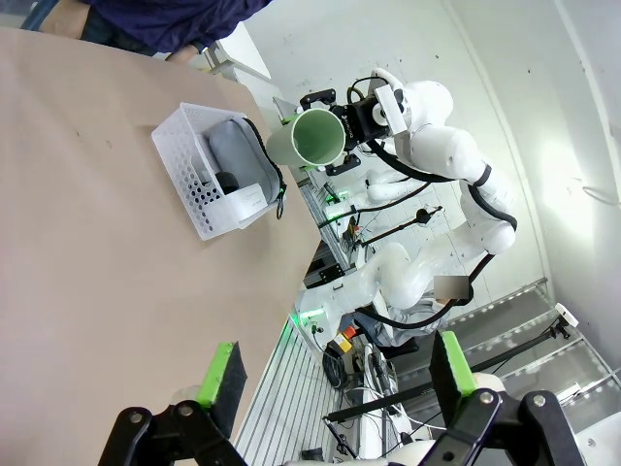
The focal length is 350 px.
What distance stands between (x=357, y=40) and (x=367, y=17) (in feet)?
0.754

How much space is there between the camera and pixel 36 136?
285 mm

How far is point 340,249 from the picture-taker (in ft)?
6.732

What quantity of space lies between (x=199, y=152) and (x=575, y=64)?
2030 millimetres

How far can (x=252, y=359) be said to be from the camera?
0.523 metres

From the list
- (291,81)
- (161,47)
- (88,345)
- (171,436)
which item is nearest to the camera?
(171,436)

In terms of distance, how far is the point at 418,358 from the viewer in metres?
2.892

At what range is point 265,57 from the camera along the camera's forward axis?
293.3 centimetres

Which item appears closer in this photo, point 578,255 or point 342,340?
point 342,340

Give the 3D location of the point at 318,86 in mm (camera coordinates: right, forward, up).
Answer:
(75, 2932, 1343)

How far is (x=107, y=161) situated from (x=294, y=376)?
75.0cm

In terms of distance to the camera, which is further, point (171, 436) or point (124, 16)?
point (124, 16)

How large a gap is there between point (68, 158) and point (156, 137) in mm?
190

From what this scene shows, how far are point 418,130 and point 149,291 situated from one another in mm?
528

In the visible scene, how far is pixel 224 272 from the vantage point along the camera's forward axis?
1.833 feet

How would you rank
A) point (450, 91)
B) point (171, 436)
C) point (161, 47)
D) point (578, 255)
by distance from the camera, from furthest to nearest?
point (450, 91), point (578, 255), point (161, 47), point (171, 436)

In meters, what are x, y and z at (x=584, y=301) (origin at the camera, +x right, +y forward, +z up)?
(2.329, 2.308, -0.537)

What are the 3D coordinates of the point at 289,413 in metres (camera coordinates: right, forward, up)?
(-0.052, 0.813, -0.441)

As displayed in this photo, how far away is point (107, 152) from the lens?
0.393 metres

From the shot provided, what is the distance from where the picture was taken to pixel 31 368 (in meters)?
0.205

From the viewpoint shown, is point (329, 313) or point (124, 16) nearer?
point (124, 16)

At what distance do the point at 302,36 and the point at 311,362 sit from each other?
2793 millimetres

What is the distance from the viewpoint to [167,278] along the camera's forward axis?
0.423m
